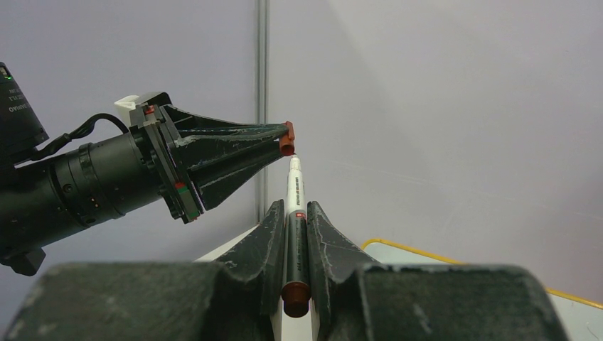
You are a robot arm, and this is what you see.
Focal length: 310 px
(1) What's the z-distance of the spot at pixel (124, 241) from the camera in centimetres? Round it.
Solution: about 68 centimeters
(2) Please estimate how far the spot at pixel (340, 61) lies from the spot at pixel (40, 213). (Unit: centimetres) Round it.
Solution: about 72 centimeters
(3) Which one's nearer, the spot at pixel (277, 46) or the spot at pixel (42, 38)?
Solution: the spot at pixel (42, 38)
